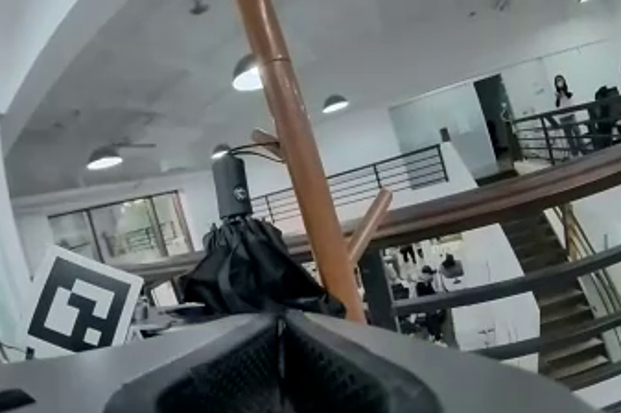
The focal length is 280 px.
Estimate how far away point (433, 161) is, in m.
5.45
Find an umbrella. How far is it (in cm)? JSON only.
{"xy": [242, 259], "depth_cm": 23.1}
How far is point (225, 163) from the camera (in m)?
0.27
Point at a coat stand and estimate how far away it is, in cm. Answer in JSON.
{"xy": [271, 59], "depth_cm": 24.7}
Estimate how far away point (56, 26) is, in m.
1.07
